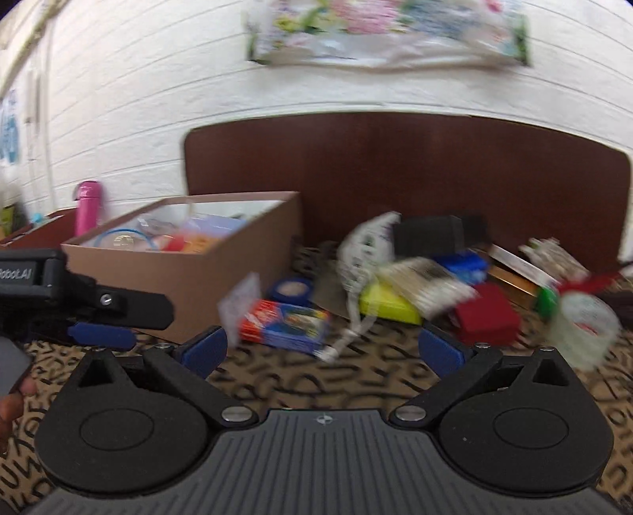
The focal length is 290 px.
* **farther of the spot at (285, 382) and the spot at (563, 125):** the spot at (563, 125)
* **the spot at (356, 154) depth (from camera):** 429 millimeters
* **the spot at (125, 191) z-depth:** 580 millimeters
